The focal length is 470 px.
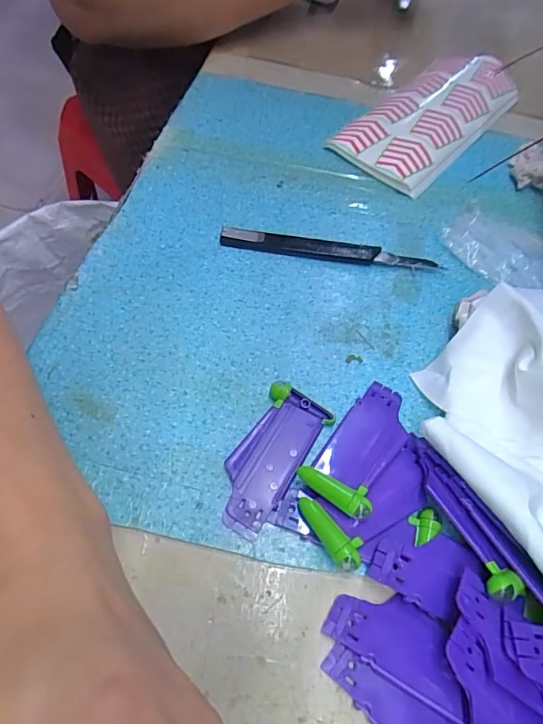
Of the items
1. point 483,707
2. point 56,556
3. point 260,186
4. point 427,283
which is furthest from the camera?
point 260,186

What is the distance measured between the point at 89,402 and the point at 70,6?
0.387 meters

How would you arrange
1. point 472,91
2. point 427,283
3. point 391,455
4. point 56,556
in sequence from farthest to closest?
point 472,91, point 427,283, point 391,455, point 56,556

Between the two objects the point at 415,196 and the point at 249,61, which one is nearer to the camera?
the point at 415,196

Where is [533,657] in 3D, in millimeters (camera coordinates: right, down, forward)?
(119, 134, 213)

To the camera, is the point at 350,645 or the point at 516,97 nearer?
the point at 350,645

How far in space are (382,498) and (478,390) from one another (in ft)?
0.315

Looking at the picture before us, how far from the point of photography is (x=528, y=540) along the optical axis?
0.740ft

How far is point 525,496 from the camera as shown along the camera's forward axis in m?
0.234

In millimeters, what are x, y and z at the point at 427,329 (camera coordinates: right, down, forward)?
(111, -23, 336)

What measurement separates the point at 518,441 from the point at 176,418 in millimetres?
209

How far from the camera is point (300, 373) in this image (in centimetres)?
31.3

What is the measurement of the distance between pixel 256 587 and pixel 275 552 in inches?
0.78

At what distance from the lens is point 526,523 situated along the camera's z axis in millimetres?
228

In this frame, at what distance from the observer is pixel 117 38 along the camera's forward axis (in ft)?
1.541

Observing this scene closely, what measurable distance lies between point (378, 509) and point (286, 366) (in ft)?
0.353

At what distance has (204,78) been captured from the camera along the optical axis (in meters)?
0.472

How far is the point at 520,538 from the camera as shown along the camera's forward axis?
0.748 ft

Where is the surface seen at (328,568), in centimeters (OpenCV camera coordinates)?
(3.1, 11.2, 25.4)

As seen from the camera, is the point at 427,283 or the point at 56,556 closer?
the point at 56,556

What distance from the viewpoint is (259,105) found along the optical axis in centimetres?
44.5

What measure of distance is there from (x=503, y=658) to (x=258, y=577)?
121 millimetres

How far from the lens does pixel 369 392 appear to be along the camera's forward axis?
12.01 inches
